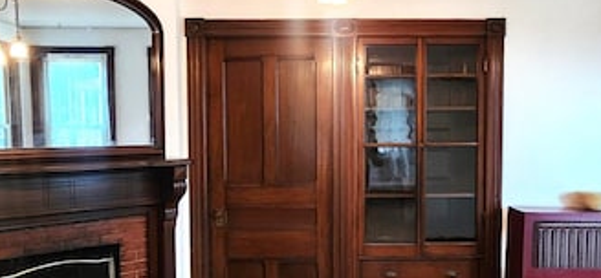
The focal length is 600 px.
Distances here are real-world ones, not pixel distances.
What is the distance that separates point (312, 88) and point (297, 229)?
906 millimetres

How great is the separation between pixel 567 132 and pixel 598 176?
35cm

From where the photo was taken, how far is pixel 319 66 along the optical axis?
3814 mm

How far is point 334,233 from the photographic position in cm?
382

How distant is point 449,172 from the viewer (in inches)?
150

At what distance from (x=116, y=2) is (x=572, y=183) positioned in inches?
116

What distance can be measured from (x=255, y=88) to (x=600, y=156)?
2.24 m

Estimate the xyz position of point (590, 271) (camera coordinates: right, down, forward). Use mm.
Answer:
(1692, 774, 3324)

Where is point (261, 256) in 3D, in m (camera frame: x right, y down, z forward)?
(-0.24, 0.76, 3.89)

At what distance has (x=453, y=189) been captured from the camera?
3.81 m

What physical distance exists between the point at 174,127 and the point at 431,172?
5.37ft

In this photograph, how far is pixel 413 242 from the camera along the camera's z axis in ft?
12.5

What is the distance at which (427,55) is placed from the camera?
380cm

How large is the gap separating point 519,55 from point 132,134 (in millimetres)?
2391

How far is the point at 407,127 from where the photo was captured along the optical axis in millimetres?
3827

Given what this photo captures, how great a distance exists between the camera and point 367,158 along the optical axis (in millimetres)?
3842

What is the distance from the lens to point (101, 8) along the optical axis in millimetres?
3429

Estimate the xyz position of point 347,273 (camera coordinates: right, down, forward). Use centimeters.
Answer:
(30, 86, 381)
